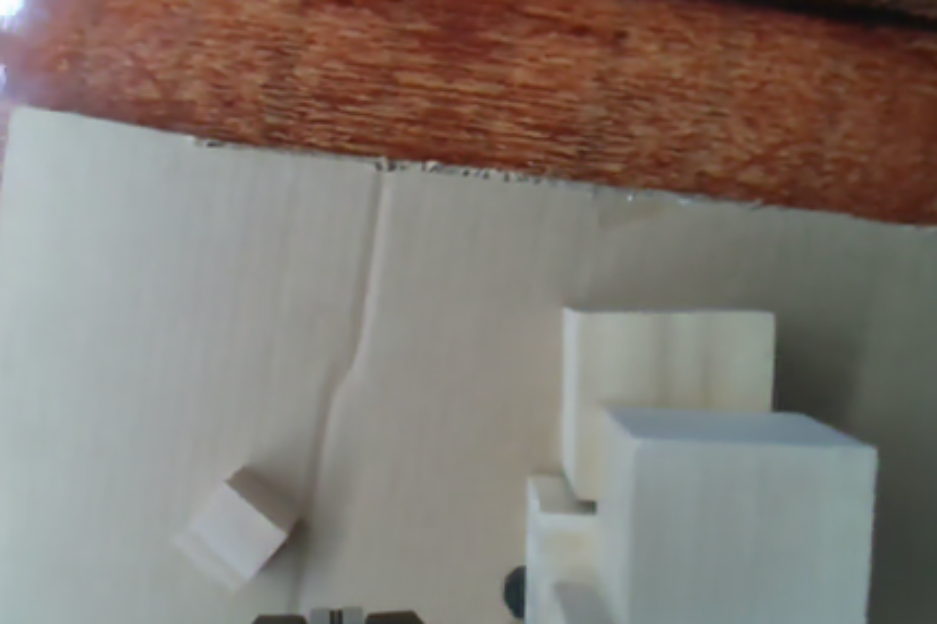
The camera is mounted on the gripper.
farther from camera: the plain pale wooden cube located at (x=649, y=361) or the block located at (x=239, y=529)? Reply in plain English.

The block is the more distant one.

Width across the block located at (x=239, y=529), please. Measure in inches. Reply in plain English.

Somewhere near 1.5 in.

